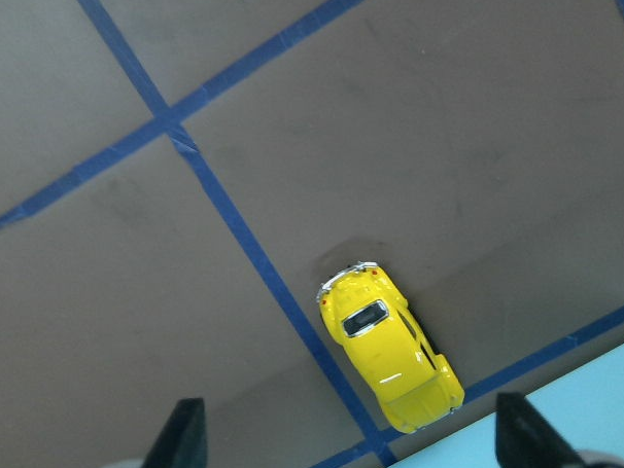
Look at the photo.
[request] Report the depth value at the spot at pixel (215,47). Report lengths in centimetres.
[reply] 25.7 centimetres
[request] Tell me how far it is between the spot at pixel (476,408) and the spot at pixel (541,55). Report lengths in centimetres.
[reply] 21.2 centimetres
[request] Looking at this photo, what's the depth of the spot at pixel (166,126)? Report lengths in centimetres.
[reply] 26.7 centimetres
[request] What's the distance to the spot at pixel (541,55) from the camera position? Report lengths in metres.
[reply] 0.252 metres
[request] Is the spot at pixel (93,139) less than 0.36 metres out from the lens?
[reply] yes
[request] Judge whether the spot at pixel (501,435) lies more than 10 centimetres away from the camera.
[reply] yes
